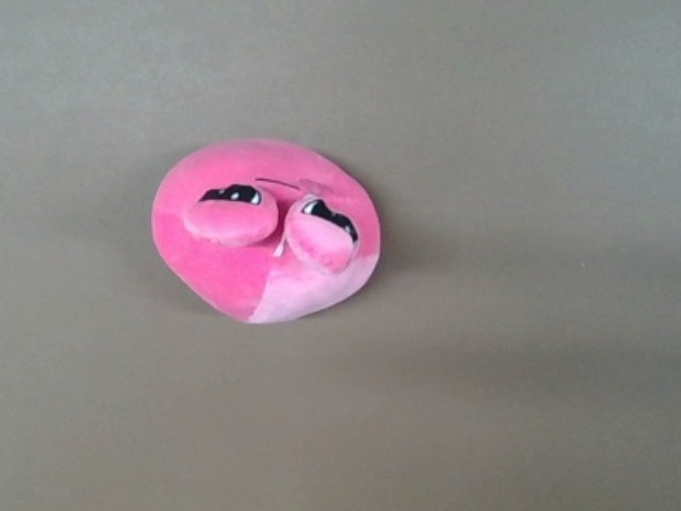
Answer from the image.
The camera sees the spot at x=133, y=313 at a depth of 63.0 cm.
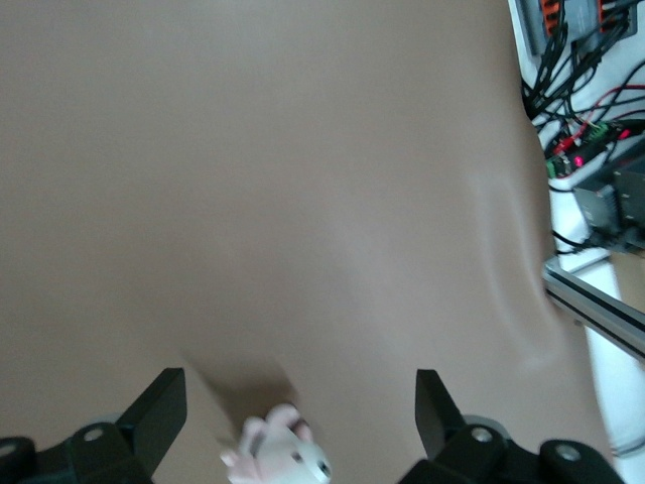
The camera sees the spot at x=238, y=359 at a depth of 59.3 cm.
